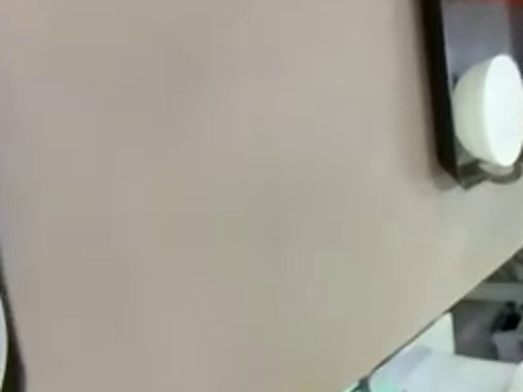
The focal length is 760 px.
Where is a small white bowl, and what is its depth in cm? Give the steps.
Location: (488, 99)
Edge pixels: (489, 59), (489, 163)
Apparent span = 163 − 59 = 104 px
Actual span ≈ 10.7 cm
Depth = focal length × actual span ÷ apparent span = 760 × 10.7 ÷ 104 = 78.2 cm
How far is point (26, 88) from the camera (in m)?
0.361
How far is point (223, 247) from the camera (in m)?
0.504
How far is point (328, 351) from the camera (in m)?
0.601
